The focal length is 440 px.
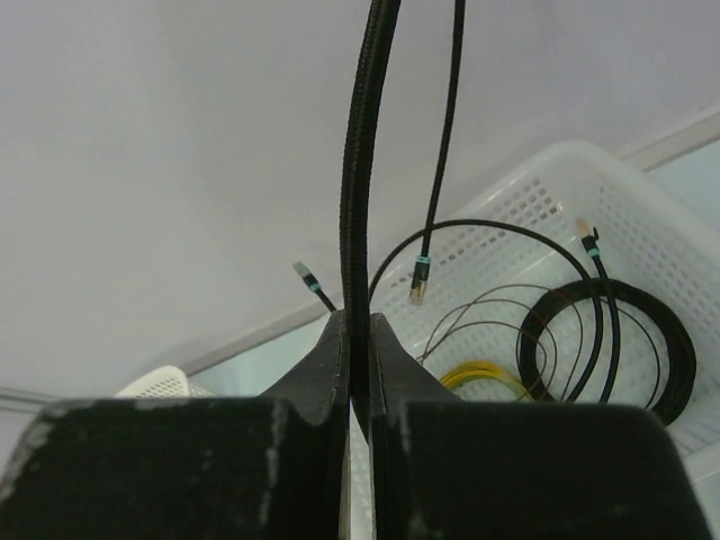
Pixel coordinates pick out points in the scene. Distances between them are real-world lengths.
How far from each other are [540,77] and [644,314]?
0.225m

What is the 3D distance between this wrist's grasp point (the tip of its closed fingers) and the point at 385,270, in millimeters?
292

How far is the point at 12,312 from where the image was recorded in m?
0.555

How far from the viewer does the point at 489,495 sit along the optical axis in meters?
0.030

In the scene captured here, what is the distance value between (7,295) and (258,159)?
377 millimetres

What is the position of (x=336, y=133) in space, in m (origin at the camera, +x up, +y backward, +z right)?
(0.125, -0.394, -0.025)

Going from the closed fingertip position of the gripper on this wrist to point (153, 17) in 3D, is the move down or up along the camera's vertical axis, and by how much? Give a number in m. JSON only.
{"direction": "up", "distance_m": 0.189}

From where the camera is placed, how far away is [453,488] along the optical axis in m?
0.030

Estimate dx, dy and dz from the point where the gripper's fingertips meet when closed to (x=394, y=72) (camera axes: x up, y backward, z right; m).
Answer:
(0.178, -0.203, 0.025)

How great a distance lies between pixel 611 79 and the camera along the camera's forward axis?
38.7 cm

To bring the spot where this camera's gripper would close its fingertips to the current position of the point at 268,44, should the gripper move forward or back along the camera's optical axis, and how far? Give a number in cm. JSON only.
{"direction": "forward", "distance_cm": 16.9}

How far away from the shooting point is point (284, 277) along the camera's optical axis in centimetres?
57.0

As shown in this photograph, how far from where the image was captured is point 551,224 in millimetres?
436

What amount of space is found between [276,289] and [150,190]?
219 mm

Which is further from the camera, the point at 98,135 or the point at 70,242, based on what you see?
the point at 70,242

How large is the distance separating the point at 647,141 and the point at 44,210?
23.95 inches

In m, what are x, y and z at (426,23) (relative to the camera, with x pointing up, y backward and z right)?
(0.184, -0.322, 0.046)

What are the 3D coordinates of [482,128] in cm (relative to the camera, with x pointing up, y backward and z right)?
(13.6, -41.3, 11.0)

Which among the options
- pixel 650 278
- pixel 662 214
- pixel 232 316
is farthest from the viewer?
pixel 232 316

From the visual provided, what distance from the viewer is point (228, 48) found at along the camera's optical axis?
31.7cm

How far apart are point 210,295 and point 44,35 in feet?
1.139

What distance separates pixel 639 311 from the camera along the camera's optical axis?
38.4 centimetres

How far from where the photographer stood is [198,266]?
52.5cm

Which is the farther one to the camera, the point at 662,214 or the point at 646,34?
the point at 646,34

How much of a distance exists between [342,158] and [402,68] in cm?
10.1

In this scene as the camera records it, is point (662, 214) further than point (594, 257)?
No

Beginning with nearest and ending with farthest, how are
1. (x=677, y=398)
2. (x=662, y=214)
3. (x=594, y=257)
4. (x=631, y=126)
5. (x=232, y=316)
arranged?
(x=662, y=214) → (x=677, y=398) → (x=594, y=257) → (x=631, y=126) → (x=232, y=316)
